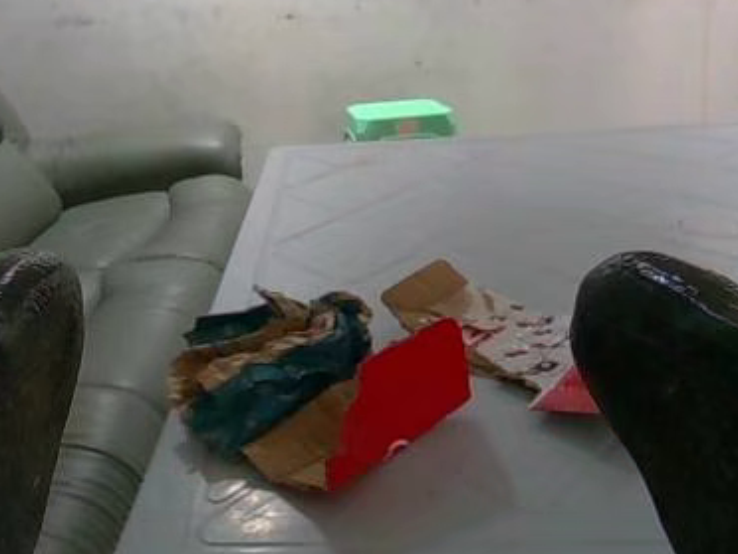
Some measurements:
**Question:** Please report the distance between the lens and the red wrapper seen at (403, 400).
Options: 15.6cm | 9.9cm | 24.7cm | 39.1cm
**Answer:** 39.1cm

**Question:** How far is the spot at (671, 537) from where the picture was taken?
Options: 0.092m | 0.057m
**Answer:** 0.092m

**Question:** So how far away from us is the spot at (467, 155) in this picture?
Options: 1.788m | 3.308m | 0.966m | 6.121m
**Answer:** 0.966m

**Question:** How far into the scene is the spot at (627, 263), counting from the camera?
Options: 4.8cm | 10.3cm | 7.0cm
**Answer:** 10.3cm

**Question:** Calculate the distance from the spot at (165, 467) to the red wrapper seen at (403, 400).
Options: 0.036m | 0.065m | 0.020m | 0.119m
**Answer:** 0.119m

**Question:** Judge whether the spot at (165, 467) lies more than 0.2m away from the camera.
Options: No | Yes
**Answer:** Yes

